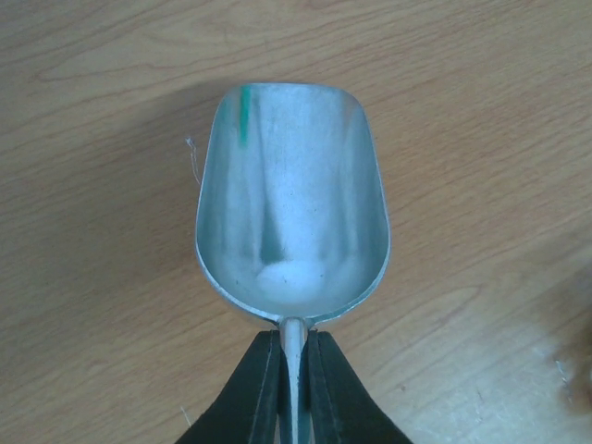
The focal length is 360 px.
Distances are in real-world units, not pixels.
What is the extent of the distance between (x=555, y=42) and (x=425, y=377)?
19.3 centimetres

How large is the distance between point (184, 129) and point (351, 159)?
0.286 ft

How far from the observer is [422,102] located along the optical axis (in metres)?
0.184

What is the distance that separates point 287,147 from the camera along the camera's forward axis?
12.8 centimetres

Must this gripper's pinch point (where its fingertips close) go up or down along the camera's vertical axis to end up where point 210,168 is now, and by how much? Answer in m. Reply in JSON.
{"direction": "up", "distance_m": 0.052}

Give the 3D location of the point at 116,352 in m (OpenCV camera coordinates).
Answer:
(-0.076, 0.055, 0.154)

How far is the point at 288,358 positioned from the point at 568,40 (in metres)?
0.234

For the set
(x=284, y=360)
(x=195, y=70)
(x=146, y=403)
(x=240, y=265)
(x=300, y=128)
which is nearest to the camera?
(x=284, y=360)

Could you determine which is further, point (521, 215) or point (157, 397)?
point (521, 215)

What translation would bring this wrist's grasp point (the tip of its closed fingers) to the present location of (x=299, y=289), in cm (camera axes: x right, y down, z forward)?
(0.1, -1.5, 1.3)

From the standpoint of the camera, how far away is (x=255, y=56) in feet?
0.584

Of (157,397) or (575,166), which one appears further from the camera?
(575,166)

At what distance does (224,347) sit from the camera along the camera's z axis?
0.159 meters

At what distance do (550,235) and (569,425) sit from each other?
91 mm

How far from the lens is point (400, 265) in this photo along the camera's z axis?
0.564 feet

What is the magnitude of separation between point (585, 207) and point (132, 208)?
0.741 feet

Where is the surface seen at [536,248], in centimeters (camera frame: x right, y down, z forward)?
(12.3, 1.2, 18.0)

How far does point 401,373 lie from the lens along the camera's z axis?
0.165m

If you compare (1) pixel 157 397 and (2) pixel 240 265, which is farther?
(1) pixel 157 397

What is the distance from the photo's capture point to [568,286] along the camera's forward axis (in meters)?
0.179

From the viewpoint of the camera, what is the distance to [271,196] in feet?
0.394

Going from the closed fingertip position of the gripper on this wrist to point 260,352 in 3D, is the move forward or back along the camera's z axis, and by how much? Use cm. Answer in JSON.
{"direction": "back", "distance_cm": 1.8}

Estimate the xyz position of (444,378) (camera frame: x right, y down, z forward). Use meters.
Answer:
(0.071, 0.072, 0.167)

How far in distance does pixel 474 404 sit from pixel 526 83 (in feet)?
0.546

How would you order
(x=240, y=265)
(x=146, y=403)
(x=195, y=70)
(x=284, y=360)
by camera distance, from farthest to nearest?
(x=195, y=70) → (x=146, y=403) → (x=240, y=265) → (x=284, y=360)

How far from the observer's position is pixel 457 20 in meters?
0.192

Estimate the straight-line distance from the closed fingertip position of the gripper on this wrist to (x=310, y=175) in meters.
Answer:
0.058
